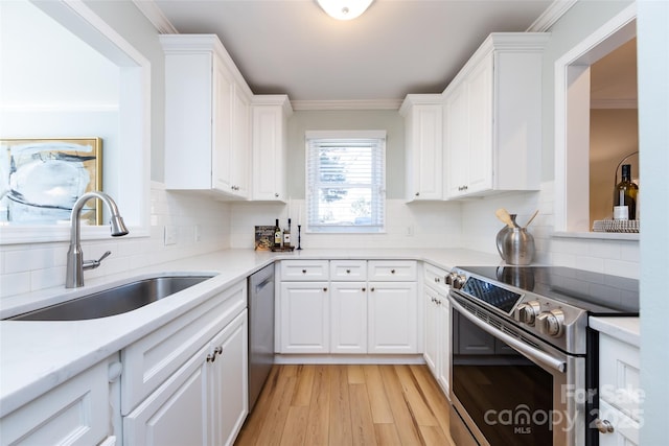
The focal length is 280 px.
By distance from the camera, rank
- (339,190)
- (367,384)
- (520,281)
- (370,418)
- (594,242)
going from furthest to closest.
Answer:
1. (339,190)
2. (367,384)
3. (370,418)
4. (594,242)
5. (520,281)

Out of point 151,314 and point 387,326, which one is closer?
point 151,314

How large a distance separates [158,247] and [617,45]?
9.38ft

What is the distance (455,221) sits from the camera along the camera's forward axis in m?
2.94

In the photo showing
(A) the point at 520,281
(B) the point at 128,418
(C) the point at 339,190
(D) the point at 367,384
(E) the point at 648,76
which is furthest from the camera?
(C) the point at 339,190

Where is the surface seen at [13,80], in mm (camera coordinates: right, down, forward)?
(-2842, -1257, 2457)

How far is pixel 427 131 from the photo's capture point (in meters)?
2.64

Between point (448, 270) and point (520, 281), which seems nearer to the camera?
point (520, 281)

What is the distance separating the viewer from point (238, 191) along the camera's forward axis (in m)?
2.35

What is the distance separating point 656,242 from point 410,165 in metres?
2.40

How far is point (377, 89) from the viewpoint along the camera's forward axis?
270 centimetres

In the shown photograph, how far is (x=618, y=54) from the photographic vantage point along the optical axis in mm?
2123

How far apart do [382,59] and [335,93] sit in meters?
0.68

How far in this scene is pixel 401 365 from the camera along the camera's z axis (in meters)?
2.36

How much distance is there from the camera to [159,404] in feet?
2.68

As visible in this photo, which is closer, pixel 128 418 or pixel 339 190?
pixel 128 418

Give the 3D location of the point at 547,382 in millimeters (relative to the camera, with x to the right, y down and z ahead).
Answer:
(684, 514, 894)

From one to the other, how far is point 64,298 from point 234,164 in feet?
4.81

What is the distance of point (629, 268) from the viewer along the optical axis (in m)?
1.28

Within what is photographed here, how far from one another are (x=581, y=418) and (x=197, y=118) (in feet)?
7.75

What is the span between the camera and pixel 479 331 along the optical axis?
128 cm

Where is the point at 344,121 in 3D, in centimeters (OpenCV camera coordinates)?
(11, -110, 301)

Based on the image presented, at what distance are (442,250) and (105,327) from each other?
8.69 feet
